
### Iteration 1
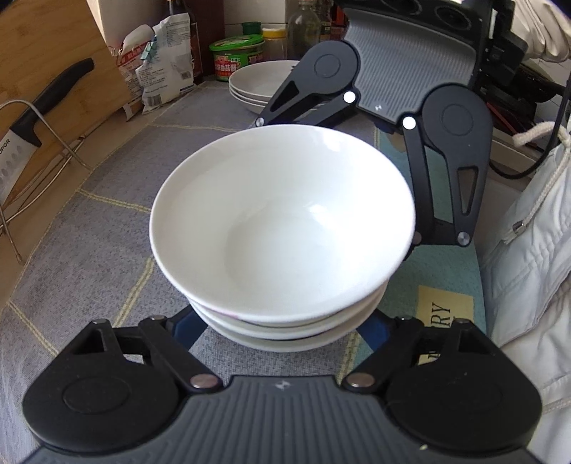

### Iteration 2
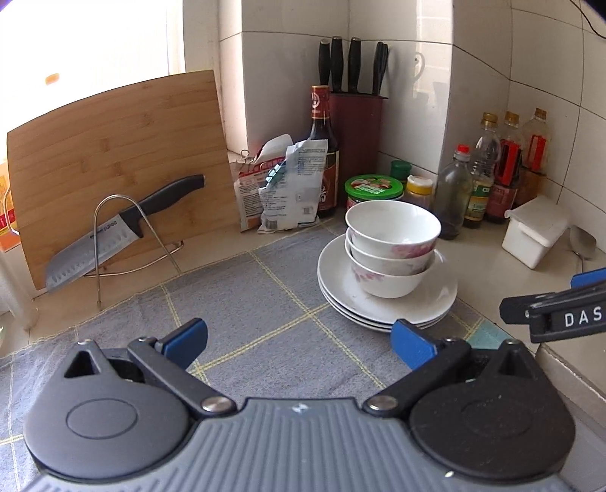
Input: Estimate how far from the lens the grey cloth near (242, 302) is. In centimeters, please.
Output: 35.4
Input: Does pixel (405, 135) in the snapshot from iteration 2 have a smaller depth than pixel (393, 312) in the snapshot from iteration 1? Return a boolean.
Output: False
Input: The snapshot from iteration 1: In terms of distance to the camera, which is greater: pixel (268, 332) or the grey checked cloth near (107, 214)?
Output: grey checked cloth near (107, 214)
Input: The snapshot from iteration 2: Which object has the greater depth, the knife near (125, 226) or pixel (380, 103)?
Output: pixel (380, 103)
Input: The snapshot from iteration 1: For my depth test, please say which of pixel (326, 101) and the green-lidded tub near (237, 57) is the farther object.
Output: green-lidded tub near (237, 57)
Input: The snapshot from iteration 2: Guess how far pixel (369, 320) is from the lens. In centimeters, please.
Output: 28.0
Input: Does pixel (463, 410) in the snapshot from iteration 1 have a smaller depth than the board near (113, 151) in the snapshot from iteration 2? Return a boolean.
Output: True
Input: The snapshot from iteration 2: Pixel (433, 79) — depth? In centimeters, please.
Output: 38.4
